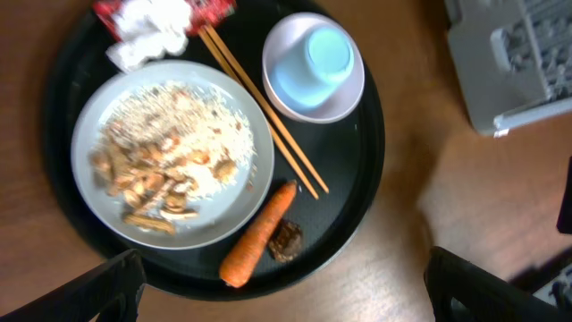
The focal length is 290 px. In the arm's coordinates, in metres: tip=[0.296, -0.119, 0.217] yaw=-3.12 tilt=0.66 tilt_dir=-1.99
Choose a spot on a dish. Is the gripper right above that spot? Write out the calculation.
Dish: pixel (225, 208)
Spot straight below the gripper: (217, 220)
Gap right in the picture ≈ 0.008 m
Gap up in the picture ≈ 0.013 m
Picture right, in the arm's axes = (cos(yaw), sin(yaw)) = (cos(-3.12), sin(-3.12)) = (-1.000, -0.022)
Picture up, in the arm's axes = (-sin(yaw), cos(yaw)) = (0.022, -1.000)
Move = gap right × picture right + gap up × picture up = 0.008 × (-1.000, -0.022) + 0.013 × (0.022, -1.000) = (-0.008, -0.013) m
Target = tip + move = (0.296, -0.119) + (-0.008, -0.013) = (0.288, -0.132) m
Distance to move = √((-0.008)² + (-0.013)²) = 0.015 m
Lined up (within 0.02 m)? 0.015 < 0.02, so yes
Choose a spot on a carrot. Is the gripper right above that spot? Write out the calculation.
Carrot: pixel (243, 258)
Spot straight below the gripper: (217, 220)
Gap right in the picture ≈ 0.025 m
Gap up in the picture ≈ -0.036 m
Picture right, in the arm's axes = (cos(yaw), sin(yaw)) = (cos(-3.12), sin(-3.12)) = (-1.000, -0.022)
Picture up, in the arm's axes = (-sin(yaw), cos(yaw)) = (0.022, -1.000)
Move = gap right × picture right + gap up × picture up = 0.025 × (-1.000, -0.022) + (-0.036) × (0.022, -1.000) = (-0.026, 0.035) m
Target = tip + move = (0.296, -0.119) + (-0.026, 0.035) = (0.270, -0.084) m
Distance to move = √((-0.026)² + 0.035²) = 0.044 m
Lined up (within 0.02 m)? 0.044 ≥ 0.02, so no
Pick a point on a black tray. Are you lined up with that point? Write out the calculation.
Black tray: pixel (342, 146)
Spot straight below the gripper: (217, 220)
Gap right in the picture ≈ 0.154 m
Gap up in the picture ≈ 0.093 m
Picture right, in the arm's axes = (cos(yaw), sin(yaw)) = (cos(-3.12), sin(-3.12)) = (-1.000, -0.022)
Picture up, in the arm's axes = (-sin(yaw), cos(yaw)) = (0.022, -1.000)
Move = gap right × picture right + gap up × picture up = 0.154 × (-1.000, -0.022) + 0.093 × (0.022, -1.000) = (-0.152, -0.096) m
Target = tip + move = (0.296, -0.119) + (-0.152, -0.096) = (0.144, -0.215) m
Distance to move = √((-0.152)² + (-0.096)²) = 0.180 m
Lined up (within 0.02 m)? 0.180 ≥ 0.02, so no
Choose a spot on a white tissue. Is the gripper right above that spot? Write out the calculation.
White tissue: pixel (152, 21)
Spot straight below the gripper: (217, 220)
Gap right in the picture ≈ -0.075 m
Gap up in the picture ≈ 0.194 m
Picture right, in the arm's axes = (cos(yaw), sin(yaw)) = (cos(-3.12), sin(-3.12)) = (-1.000, -0.022)
Picture up, in the arm's axes = (-sin(yaw), cos(yaw)) = (0.022, -1.000)
Move = gap right × picture right + gap up × picture up = -0.075 × (-1.000, -0.022) + 0.194 × (0.022, -1.000) = (0.079, -0.192) m
Target = tip + move = (0.296, -0.119) + (0.079, -0.192) = (0.375, -0.311) m
Distance to move = √(0.079² + (-0.192)²) = 0.208 m
Lined up (within 0.02 m)? 0.208 ≥ 0.02, so no
